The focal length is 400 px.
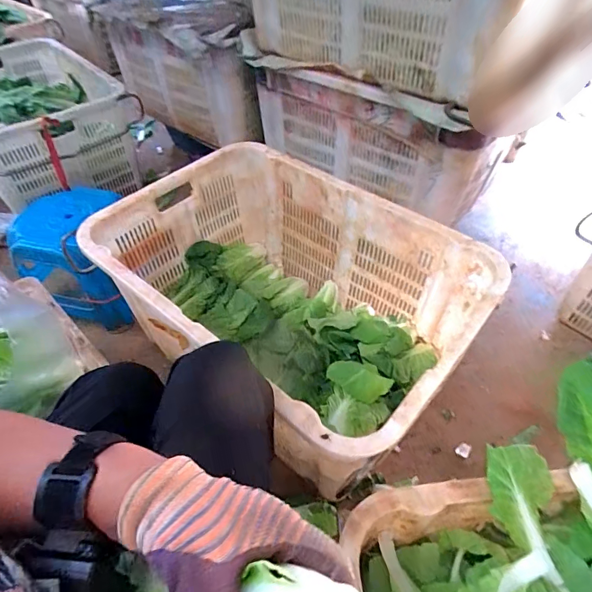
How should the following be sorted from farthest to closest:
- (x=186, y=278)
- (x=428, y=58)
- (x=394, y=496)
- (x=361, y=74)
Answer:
1. (x=186, y=278)
2. (x=361, y=74)
3. (x=428, y=58)
4. (x=394, y=496)

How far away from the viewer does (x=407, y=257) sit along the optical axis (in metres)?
0.834

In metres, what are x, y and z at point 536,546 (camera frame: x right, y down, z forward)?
(0.243, 0.253, 0.406)

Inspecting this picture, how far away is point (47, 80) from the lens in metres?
1.460

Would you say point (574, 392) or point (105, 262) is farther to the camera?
point (105, 262)

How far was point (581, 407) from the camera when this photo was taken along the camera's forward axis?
1.551 feet

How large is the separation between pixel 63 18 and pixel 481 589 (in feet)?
8.323

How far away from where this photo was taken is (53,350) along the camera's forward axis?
0.716 m

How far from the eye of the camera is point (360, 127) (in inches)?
37.05

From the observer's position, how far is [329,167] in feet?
3.558

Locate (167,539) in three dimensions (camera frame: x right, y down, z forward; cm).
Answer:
(-6.8, 12.9, 21.2)

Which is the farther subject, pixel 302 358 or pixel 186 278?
pixel 186 278

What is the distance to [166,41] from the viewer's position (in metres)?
1.145

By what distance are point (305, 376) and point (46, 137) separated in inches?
38.05

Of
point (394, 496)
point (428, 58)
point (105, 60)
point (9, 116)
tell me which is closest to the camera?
point (394, 496)

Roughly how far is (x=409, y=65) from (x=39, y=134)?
3.168ft

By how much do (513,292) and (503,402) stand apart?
1.118 feet

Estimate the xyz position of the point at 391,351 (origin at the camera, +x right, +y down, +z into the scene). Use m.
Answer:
(0.190, 0.112, 0.805)

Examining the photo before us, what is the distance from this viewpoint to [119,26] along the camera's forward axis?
120.3 centimetres

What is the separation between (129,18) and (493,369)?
1.384 meters

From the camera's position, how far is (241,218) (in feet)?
3.507

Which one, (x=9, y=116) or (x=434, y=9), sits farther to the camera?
(x=9, y=116)

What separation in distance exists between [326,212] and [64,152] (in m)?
0.802
